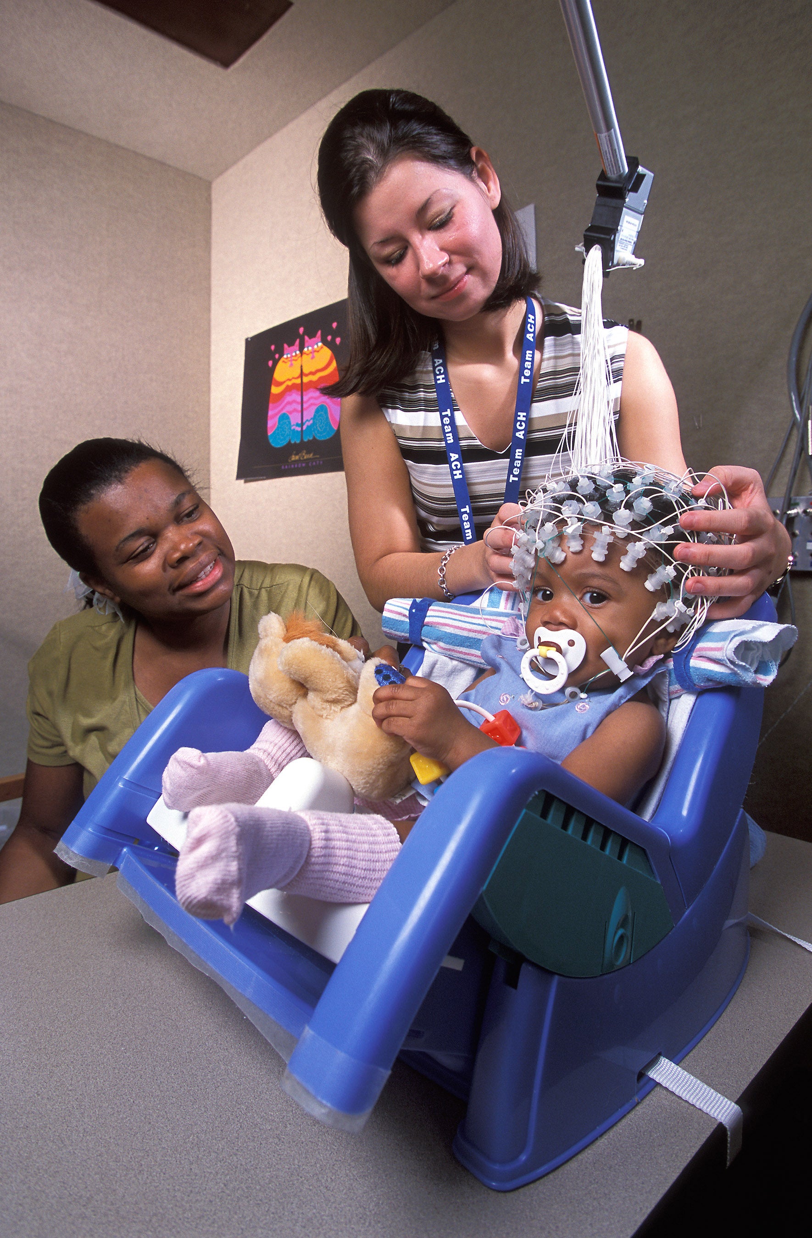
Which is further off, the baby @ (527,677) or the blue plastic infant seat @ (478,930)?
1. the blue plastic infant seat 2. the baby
2. the baby
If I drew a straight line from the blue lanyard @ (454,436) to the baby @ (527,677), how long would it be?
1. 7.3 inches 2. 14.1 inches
2. 14.1 inches
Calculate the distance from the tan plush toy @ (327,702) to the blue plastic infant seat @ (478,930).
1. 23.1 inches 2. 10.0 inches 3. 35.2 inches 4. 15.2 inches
2. 10.0 inches
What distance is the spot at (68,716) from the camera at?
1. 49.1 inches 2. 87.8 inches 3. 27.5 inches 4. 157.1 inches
1. 49.1 inches
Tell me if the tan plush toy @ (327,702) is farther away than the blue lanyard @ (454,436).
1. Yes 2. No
2. No
